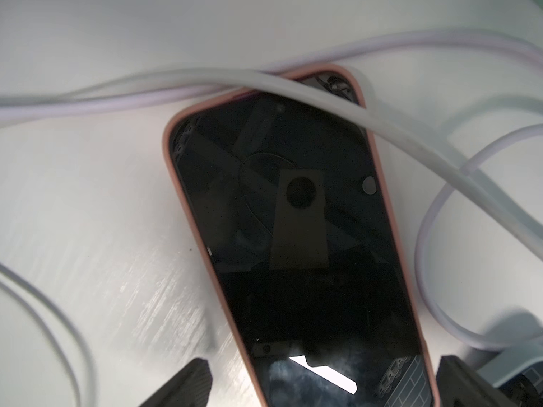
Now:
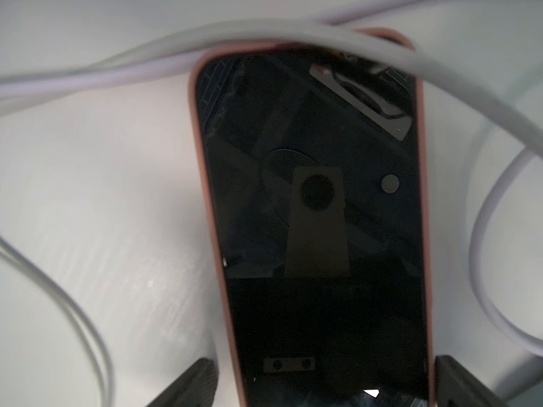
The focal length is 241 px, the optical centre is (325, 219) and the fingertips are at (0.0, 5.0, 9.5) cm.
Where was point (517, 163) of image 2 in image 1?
[448, 188]
